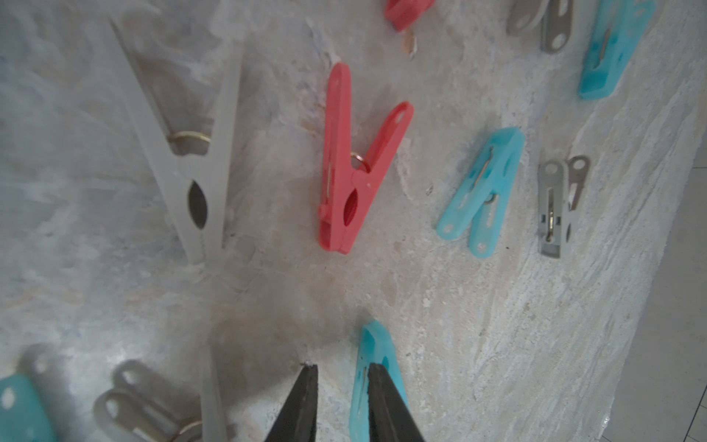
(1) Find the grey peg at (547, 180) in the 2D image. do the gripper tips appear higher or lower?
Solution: lower
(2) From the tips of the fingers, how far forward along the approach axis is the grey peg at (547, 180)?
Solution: 76 millimetres
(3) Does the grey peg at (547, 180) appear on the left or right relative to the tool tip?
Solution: right
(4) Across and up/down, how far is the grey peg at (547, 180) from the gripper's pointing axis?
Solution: right 115 millimetres, then up 51 millimetres
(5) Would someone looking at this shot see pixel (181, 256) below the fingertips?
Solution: no
